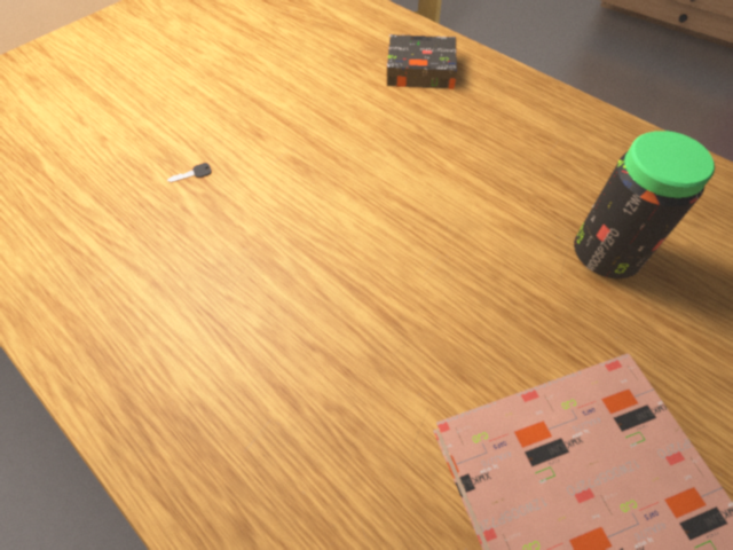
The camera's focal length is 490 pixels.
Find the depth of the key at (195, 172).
535 mm

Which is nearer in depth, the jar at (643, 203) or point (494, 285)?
the jar at (643, 203)

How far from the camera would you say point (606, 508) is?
331 mm

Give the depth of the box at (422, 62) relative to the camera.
600 mm

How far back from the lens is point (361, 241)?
485 mm

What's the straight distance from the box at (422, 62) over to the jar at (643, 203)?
338 mm

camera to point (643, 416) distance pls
365 mm

